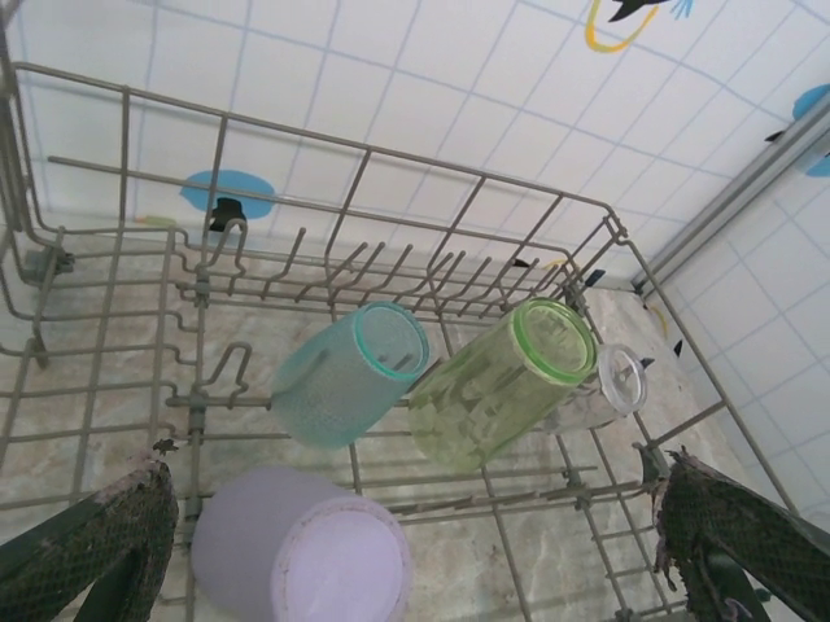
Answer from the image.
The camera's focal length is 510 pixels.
Would the lavender cup at (298, 557) need a longer hook than the teal cup at (344, 376) to pull it in to the camera? no
Is the claim 'the lavender cup at (298, 557) is nearer the camera than the teal cup at (344, 376)' false? no
If the robot's rightward approach in the camera view was meant to end in line with the teal cup at (344, 376), which error did it make, overshot or stopped short? overshot
